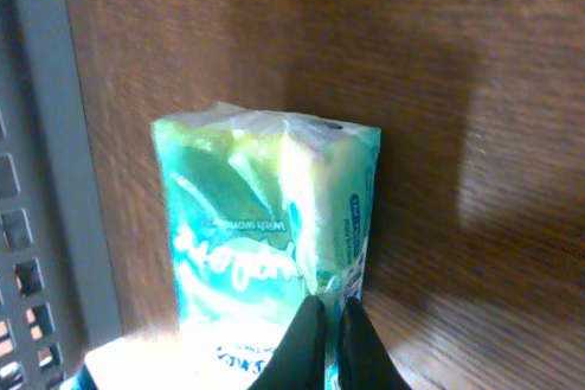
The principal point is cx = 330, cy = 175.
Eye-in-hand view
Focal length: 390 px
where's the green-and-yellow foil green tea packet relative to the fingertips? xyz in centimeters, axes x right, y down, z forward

(-1.3, -3.6, -1.4)

